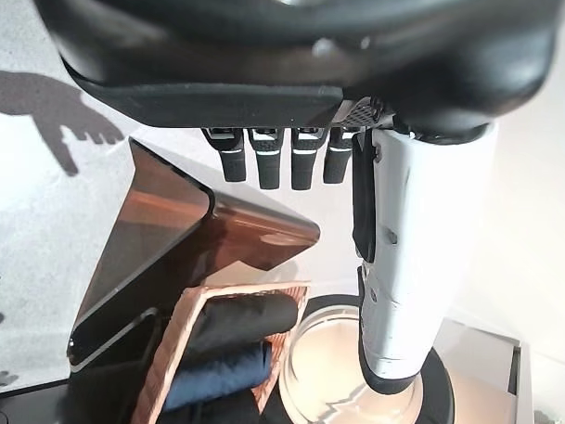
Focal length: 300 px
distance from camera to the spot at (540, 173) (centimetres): 136
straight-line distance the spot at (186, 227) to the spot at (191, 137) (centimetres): 40
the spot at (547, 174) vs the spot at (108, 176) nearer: spot at (108, 176)
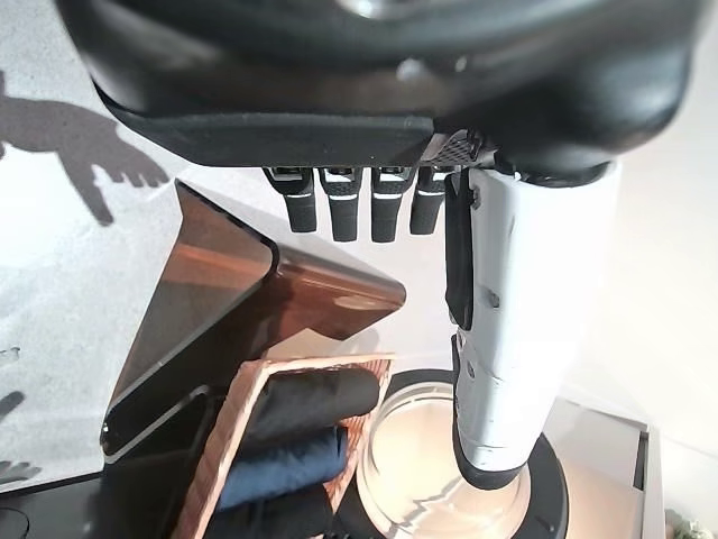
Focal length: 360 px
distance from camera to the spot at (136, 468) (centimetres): 50
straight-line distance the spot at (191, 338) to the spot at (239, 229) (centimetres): 15
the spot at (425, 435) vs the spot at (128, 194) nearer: spot at (128, 194)
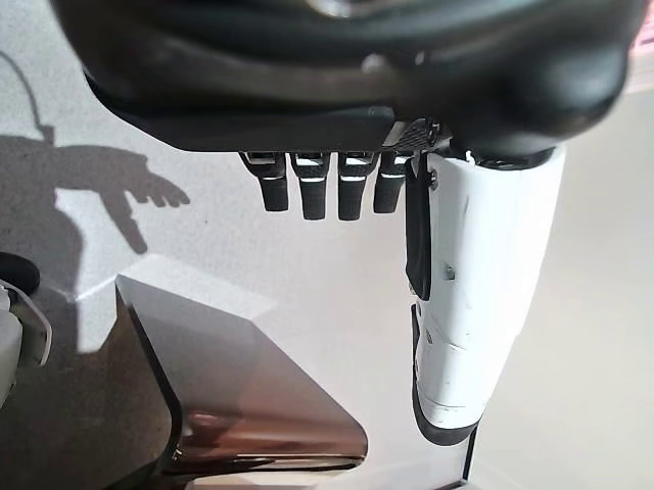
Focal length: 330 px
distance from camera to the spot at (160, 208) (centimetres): 57
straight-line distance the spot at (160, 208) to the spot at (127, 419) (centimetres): 36
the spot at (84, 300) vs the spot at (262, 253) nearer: spot at (84, 300)
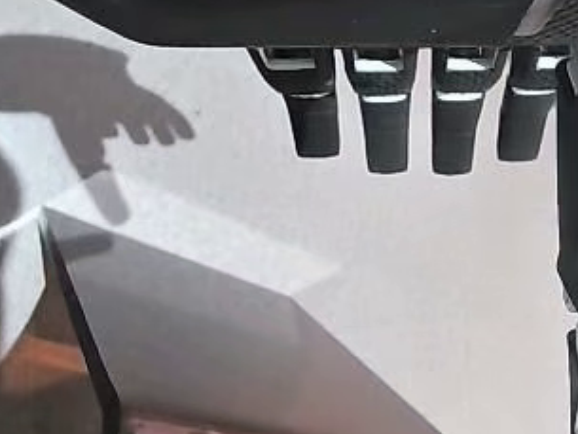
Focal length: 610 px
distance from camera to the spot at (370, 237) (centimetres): 81
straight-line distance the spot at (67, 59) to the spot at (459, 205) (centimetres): 53
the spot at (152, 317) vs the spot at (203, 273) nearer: spot at (152, 317)
